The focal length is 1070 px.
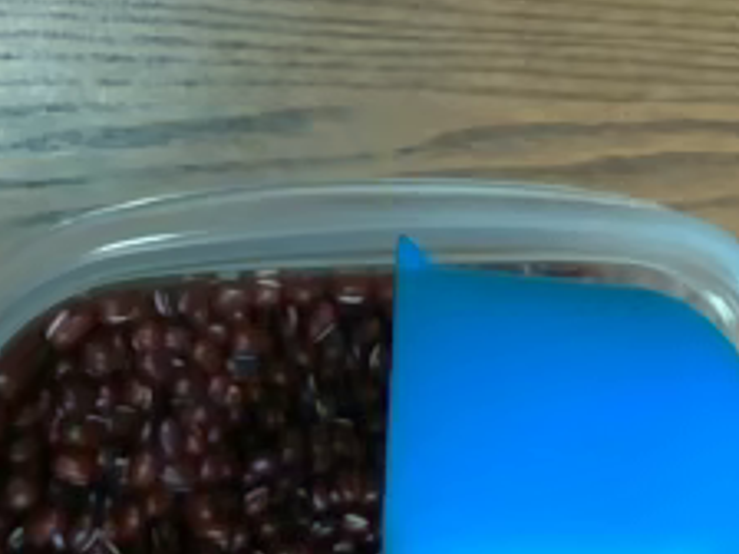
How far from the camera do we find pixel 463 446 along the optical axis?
0.11 metres

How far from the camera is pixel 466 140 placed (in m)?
0.25

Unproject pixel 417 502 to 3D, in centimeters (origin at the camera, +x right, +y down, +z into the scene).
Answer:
(0.5, 2.2, 10.5)

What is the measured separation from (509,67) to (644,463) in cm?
16.2

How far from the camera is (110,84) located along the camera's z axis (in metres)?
0.22

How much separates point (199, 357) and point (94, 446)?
2.3 centimetres

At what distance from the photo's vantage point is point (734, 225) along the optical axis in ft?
0.91

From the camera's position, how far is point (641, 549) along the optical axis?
4.06 inches

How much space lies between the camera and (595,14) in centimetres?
26.2

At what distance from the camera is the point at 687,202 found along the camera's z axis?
0.27 m

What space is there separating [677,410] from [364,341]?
0.09 metres

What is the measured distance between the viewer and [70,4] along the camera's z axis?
0.721 feet

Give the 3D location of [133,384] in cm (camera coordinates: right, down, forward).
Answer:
(-4.0, 1.8, 18.3)

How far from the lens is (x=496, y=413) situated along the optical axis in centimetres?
11.0

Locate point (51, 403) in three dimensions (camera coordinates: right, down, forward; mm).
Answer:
(-52, 21, 177)

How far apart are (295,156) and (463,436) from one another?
0.14 m
